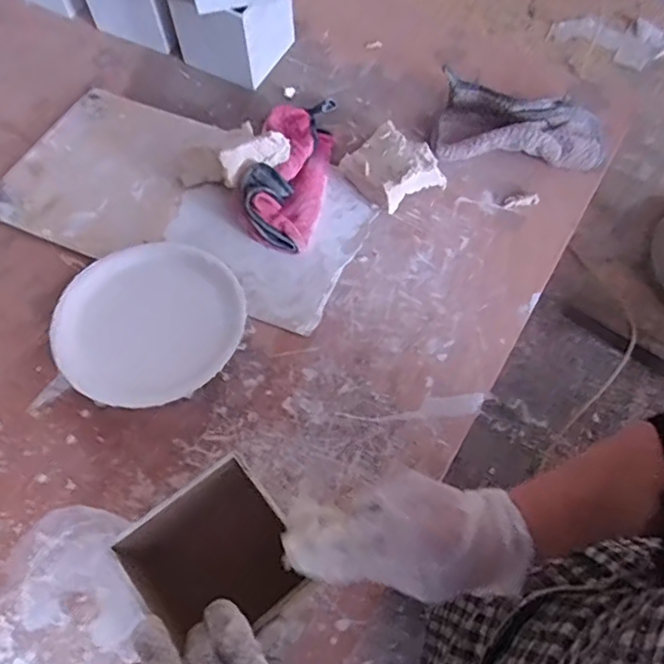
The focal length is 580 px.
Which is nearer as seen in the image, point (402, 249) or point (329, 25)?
point (402, 249)

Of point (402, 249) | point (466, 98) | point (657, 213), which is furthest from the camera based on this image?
point (657, 213)

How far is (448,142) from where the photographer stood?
0.707 m

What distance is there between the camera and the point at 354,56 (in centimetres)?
81.7

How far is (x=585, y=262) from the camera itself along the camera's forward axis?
144.2 cm

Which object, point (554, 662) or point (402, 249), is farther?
point (402, 249)

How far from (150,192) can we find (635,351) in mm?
1121

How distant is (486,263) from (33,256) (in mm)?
501

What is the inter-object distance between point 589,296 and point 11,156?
121.9cm

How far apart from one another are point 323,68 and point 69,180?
0.364 metres

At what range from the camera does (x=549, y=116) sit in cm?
70.1

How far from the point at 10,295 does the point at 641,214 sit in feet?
4.880

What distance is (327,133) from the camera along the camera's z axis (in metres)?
0.731

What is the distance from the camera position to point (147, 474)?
542 millimetres

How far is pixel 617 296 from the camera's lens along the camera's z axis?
1392 mm

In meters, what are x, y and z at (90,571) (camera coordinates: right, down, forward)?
(-0.203, 0.204, 0.503)

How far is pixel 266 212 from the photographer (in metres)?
0.654

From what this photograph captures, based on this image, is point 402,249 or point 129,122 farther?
point 129,122

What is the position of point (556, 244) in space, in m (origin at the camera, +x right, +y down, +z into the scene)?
(0.263, -0.102, 0.659)

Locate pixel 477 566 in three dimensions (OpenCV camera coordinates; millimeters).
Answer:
(96, 152, 370)

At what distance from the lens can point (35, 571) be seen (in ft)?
1.654

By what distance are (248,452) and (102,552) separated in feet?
0.483

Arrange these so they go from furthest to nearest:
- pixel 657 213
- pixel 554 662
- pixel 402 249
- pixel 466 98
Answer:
pixel 657 213, pixel 466 98, pixel 402 249, pixel 554 662
